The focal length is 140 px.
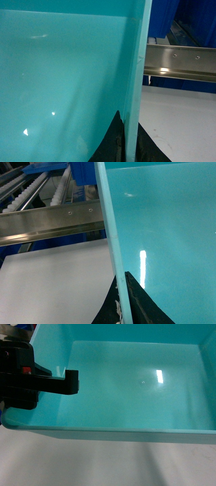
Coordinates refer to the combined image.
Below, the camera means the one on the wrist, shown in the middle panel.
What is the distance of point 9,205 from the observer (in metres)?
0.497

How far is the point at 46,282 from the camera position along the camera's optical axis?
0.429m

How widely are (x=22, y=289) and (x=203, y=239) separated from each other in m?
0.482

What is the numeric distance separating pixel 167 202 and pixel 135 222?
0.057 m

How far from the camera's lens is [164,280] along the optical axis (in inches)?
6.59

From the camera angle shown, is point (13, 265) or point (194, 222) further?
point (13, 265)

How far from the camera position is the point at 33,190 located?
64.7 cm

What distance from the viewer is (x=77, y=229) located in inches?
17.06

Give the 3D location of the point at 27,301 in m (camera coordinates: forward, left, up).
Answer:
(0.391, 0.239, -0.159)

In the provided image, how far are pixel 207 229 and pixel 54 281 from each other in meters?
0.418

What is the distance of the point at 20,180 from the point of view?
81.7cm

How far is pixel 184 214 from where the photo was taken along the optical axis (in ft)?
0.625

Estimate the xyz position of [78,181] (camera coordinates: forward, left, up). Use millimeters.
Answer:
(482, 115, 230)

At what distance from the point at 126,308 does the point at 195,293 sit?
5.49 inches

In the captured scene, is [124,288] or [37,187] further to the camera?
[37,187]

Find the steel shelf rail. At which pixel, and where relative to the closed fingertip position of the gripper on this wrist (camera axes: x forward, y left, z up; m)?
[50, 223], offset (0.307, 0.189, 0.092)

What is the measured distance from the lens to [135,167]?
0.632ft

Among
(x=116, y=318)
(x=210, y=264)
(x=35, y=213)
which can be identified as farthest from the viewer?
(x=35, y=213)
